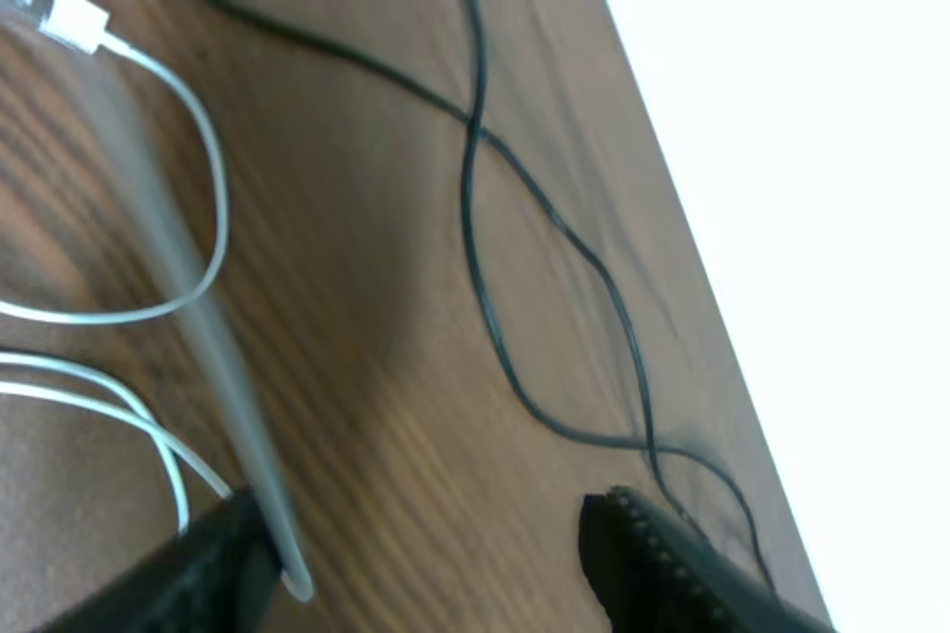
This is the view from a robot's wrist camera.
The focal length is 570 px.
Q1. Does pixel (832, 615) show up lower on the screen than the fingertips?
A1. Yes

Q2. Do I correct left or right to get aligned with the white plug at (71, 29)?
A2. Left

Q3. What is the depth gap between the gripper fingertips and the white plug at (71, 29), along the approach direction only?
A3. Approximately 12.4 centimeters

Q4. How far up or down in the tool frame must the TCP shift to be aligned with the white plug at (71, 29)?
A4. Up 7.5 centimeters

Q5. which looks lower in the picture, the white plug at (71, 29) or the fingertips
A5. The fingertips

